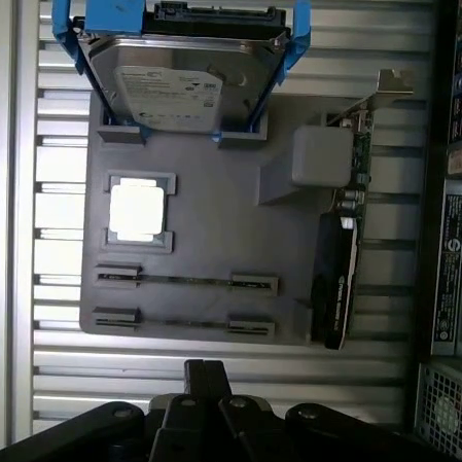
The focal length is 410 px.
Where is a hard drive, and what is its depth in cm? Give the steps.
Pixel: (177, 69)
Endpoints: (77, 67), (290, 67)
Apparent span = 290 - 77 = 213 px
Real span ~ 11.1 cm
Depth = focal length * real span / apparent span = 410 * 11.1 / 213 = 21.4 cm
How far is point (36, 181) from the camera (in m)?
0.347
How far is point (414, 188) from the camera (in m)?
0.337
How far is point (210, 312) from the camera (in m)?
0.338
